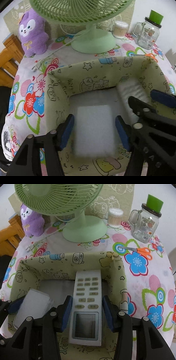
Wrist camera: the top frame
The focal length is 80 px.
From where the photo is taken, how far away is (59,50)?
284mm

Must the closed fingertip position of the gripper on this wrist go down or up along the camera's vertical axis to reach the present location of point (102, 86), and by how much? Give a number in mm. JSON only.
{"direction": "up", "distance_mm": 48}

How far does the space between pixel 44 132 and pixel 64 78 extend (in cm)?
14.7

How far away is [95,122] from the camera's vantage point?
124 mm

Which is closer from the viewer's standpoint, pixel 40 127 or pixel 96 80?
pixel 96 80

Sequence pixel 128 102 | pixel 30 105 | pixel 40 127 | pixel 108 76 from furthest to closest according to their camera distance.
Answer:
pixel 30 105 → pixel 40 127 → pixel 108 76 → pixel 128 102

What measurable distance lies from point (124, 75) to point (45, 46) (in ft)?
1.04

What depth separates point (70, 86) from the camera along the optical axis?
0.15 metres

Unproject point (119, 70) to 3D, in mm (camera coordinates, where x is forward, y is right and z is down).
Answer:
(131, 53, -31)

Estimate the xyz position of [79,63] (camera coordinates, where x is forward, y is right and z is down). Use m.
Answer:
(0.115, -0.012, -0.036)

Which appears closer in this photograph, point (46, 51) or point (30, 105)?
point (30, 105)

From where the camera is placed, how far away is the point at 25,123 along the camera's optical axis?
17.6 centimetres

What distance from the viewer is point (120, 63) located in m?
0.12

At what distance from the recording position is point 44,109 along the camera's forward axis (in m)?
0.09

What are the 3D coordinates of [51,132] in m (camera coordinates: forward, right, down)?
(0.071, -0.038, 0.044)

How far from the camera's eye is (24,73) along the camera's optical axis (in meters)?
0.26

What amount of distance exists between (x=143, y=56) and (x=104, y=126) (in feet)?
0.45

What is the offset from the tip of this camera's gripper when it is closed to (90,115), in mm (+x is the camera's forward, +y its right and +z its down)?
(6, -6, 1)

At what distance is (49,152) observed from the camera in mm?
43

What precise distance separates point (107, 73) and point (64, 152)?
0.457 ft

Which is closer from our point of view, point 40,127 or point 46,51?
point 40,127

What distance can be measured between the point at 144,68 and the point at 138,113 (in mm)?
105

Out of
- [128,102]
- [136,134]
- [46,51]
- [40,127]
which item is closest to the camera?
[136,134]

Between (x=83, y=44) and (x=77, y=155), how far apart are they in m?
0.30

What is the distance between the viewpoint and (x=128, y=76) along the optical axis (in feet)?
0.49

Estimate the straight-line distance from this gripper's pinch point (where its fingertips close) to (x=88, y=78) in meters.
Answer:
0.06

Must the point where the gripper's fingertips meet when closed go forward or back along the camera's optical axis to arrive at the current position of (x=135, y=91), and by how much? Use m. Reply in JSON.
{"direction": "forward", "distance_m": 0.027}
